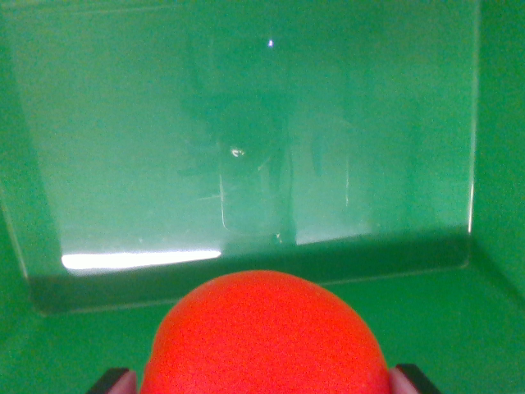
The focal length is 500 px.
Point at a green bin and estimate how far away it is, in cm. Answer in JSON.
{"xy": [492, 163], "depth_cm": 35.4}
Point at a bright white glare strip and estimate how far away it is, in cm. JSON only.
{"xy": [139, 260], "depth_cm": 37.8}
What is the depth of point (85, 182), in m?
0.356
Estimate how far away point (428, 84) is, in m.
0.350
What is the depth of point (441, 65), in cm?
34.6
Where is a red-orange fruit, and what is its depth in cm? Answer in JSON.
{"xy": [264, 336], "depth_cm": 12.0}
